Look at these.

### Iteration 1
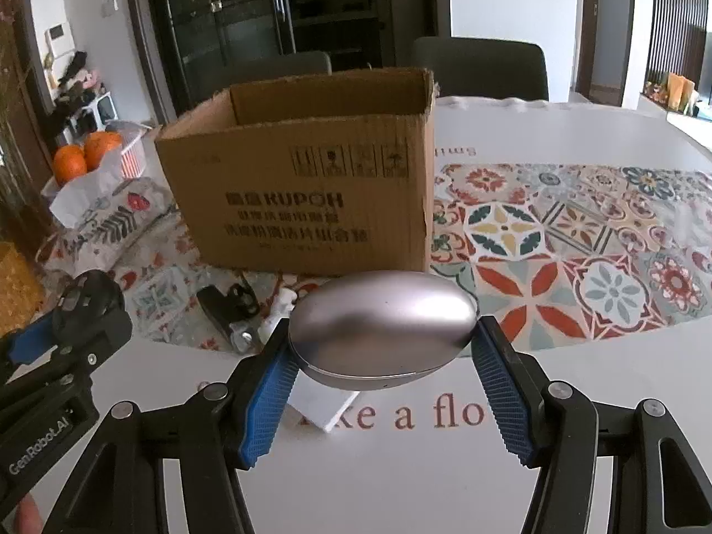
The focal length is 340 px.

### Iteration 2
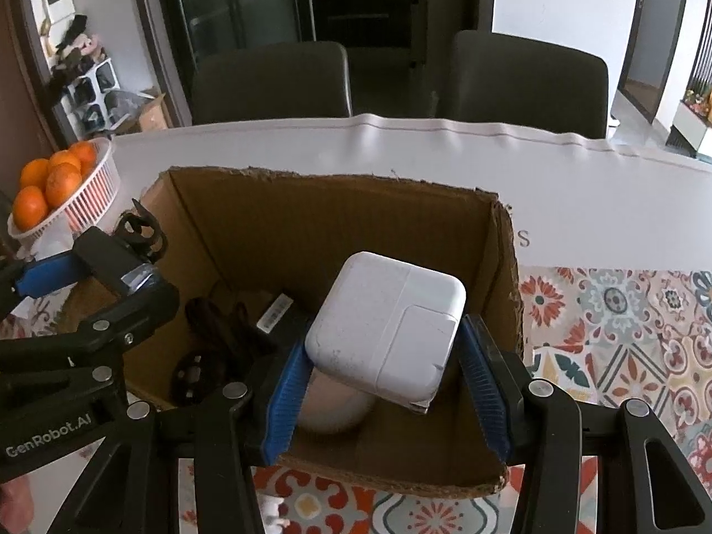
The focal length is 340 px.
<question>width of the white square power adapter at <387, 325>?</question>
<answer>4.2 cm.</answer>
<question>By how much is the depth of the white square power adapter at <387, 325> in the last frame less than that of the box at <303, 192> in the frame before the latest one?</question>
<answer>14.6 cm.</answer>
